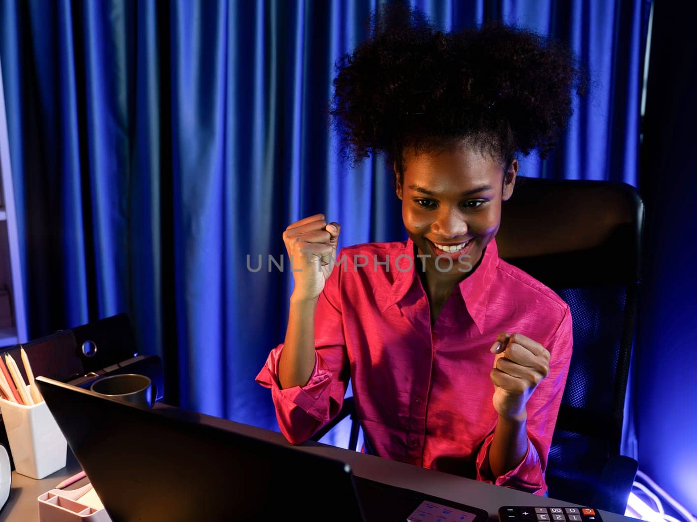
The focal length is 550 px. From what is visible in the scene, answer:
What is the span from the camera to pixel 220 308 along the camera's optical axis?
1786 millimetres

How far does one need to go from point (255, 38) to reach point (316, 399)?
1.17m

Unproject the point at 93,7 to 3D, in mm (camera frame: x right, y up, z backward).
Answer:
(-692, 690, -1516)

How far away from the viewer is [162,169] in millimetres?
1741

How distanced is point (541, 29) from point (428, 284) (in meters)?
1.21

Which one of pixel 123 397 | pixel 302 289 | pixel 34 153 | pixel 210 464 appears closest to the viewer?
pixel 210 464

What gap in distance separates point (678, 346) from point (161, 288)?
1706 mm

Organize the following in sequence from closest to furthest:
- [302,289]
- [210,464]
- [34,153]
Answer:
[210,464] < [302,289] < [34,153]

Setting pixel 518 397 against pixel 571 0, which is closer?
pixel 518 397

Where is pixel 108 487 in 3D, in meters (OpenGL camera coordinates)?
(-0.25, -0.24, -0.59)

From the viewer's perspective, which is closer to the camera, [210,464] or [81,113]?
[210,464]

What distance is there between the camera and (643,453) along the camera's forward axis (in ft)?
6.77

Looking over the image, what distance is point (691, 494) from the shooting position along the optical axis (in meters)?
1.79

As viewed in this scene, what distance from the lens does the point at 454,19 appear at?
6.02 ft

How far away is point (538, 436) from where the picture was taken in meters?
0.98

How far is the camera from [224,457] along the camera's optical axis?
0.46 m

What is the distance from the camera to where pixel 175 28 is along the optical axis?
5.21ft

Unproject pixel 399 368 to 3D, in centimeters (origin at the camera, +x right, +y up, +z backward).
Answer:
(10, -21, -109)

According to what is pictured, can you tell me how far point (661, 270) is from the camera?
190 centimetres

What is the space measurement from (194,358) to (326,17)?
3.80ft

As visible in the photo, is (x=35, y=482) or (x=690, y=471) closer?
(x=35, y=482)

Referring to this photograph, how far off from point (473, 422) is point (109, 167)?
1.26 metres

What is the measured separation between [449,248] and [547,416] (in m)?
0.36
